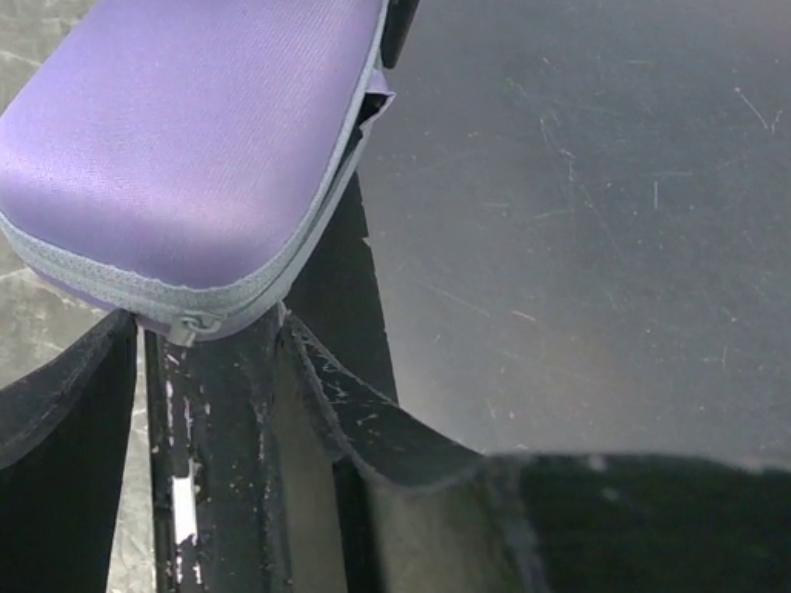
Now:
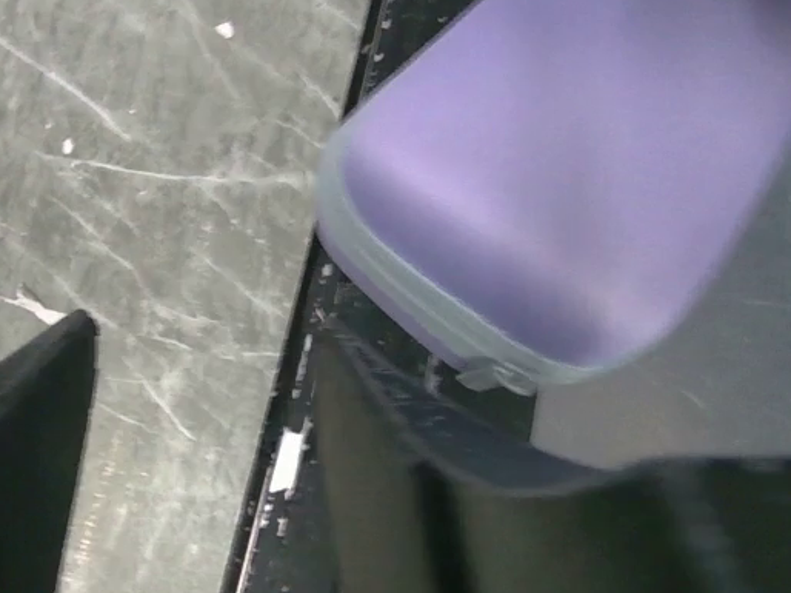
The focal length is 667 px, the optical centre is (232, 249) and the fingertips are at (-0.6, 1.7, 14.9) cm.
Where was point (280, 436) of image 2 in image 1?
[171, 486]
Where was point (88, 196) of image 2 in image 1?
out of view
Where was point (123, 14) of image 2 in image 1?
out of view
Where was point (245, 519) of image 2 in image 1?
[166, 581]
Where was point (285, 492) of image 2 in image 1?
[191, 538]
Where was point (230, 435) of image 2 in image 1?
[122, 503]
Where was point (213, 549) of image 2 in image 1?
out of view
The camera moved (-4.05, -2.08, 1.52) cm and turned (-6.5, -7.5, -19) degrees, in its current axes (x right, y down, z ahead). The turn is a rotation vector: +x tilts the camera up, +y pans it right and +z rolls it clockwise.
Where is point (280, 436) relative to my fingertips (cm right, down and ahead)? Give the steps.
Same point in image 1: (171, 486)
Lens distortion: small
With the camera's turn undone = (171, 486) rotated by (6.5, 7.5, 19) degrees = (199, 386)
Disparity in x = 199 − 280 = -81 px
Pixels from centre = 199 − 232 = -33 px
Depth = (focal length × move right − pixels from centre × move ahead) ÷ disparity = (667 × (-4.05) − (-33) × 1.52) ÷ (-81) = (-2701.35 − (-50.16)) ÷ (-81) = -2651.19 ÷ (-81) = 32.7 cm
Right of the camera = (x − centre x) × depth ÷ focal length = (280 − 232) × 32.7 ÷ 667 = 2.4 cm
Down from the camera = (y − centre y) × depth ÷ focal length = (436 − 249) × 32.7 ÷ 667 = 9.2 cm
Offset = (right, down, depth) − fingertips = (2.4, 9.2, 32.7) − (-0.6, 1.7, 14.9) = (3.0, 7.5, 17.8) cm
Between the fingers? no
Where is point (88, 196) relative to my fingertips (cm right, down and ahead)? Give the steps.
Same point in image 1: out of view, so can't triangulate
Depth ≈ 34.0 cm
Right of the camera = (x − centre x) × depth ÷ focal length = (88 − 232) × 34.0 ÷ 667 = -7.3 cm
Down from the camera = (y − centre y) × depth ÷ focal length = (196 − 249) × 34.0 ÷ 667 = -2.7 cm
Offset = (right, down, depth) − fingertips = (-7.3, -2.7, 34.0) − (-0.6, 1.7, 14.9) = (-6.7, -4.4, 19.1) cm
Between the fingers? no
